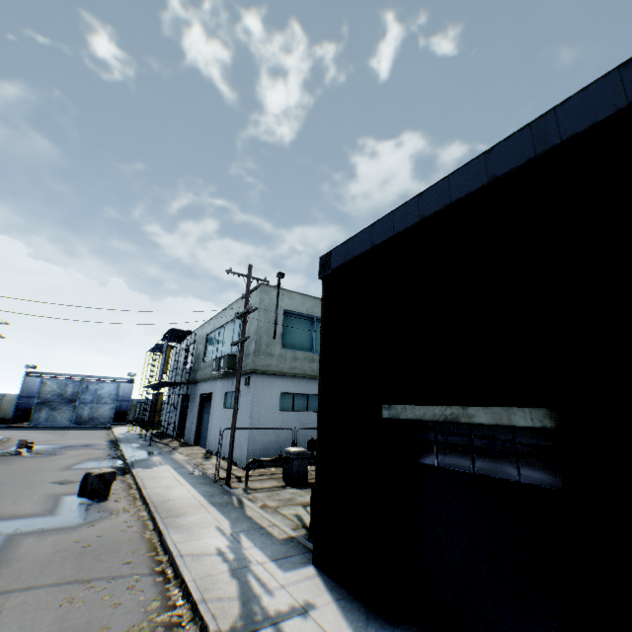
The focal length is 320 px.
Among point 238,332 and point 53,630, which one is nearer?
point 53,630

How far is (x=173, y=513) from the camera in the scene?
9375 millimetres

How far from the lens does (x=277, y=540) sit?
7.80 meters

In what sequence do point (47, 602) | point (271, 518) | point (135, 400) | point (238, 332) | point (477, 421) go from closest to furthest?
point (477, 421) < point (47, 602) < point (271, 518) < point (238, 332) < point (135, 400)

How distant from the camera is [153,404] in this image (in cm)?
2678

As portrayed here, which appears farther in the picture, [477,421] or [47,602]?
[47,602]

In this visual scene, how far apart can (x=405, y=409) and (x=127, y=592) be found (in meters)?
6.08

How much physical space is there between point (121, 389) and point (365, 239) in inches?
1879

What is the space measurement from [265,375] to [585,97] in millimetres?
16399

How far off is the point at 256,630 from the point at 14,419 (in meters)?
46.9

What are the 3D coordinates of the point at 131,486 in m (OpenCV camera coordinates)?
(-7.57, 7.00, 12.98)

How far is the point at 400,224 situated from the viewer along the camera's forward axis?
14.3ft

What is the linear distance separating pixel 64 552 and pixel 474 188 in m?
10.8

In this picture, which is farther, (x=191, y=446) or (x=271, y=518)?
(x=191, y=446)

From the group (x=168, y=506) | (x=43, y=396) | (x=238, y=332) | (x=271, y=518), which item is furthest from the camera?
(x=43, y=396)

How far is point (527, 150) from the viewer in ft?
10.1

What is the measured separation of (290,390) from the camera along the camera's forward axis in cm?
1811

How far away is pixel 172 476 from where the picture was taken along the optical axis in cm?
1410

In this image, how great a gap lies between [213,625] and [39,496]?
35.0 ft

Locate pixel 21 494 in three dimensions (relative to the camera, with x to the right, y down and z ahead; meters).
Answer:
(-10.60, 6.41, 11.36)

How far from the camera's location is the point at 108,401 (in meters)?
41.7

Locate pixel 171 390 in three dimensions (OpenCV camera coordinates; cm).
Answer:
(-1647, 849, 3597)

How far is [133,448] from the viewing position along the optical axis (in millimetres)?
21766
